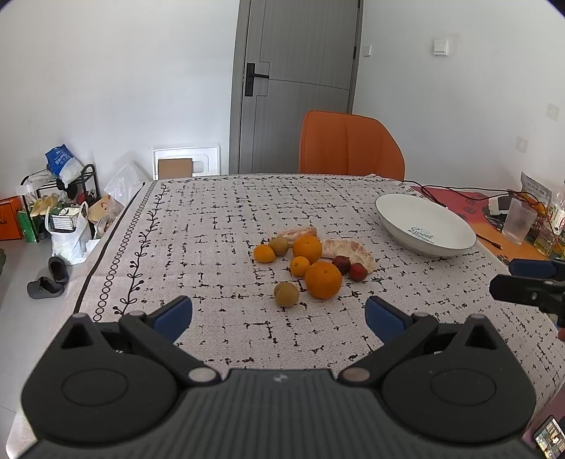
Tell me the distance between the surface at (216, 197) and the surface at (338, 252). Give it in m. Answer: 0.264 m
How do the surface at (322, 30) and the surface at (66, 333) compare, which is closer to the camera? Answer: the surface at (66, 333)
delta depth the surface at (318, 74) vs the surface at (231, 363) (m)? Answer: 1.369 m
